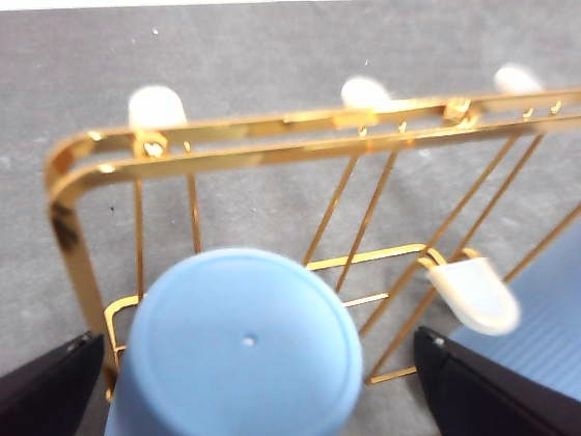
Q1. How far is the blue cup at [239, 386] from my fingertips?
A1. roughly 0.018m

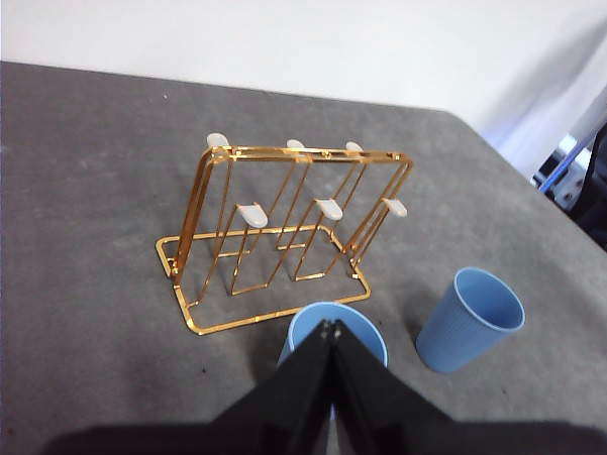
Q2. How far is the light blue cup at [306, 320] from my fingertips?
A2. roughly 0.259m

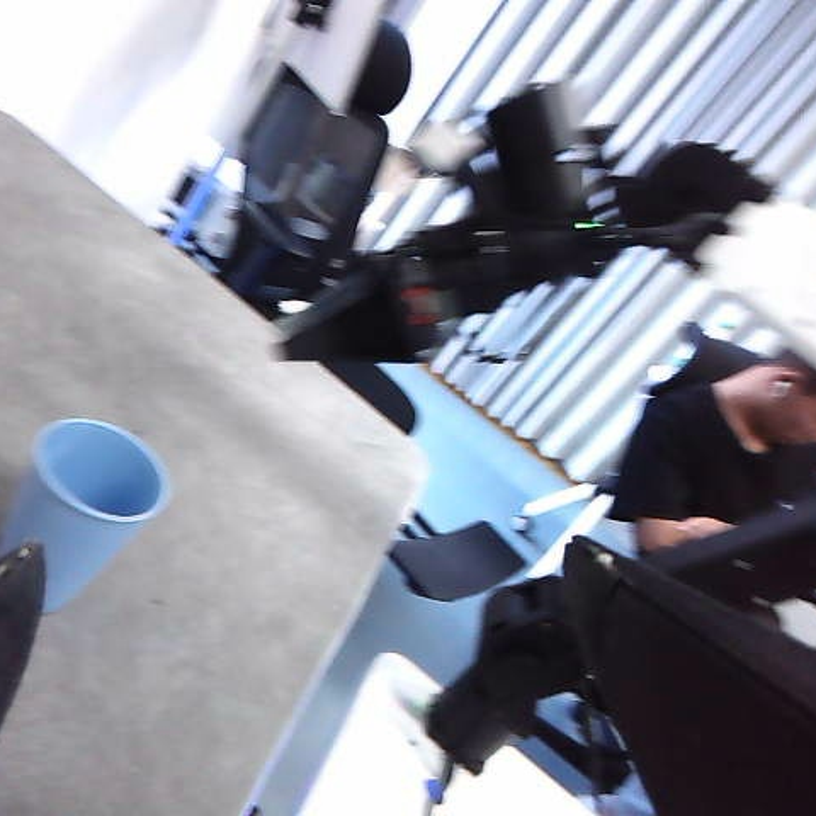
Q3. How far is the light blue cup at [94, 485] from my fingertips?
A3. roughly 0.407m

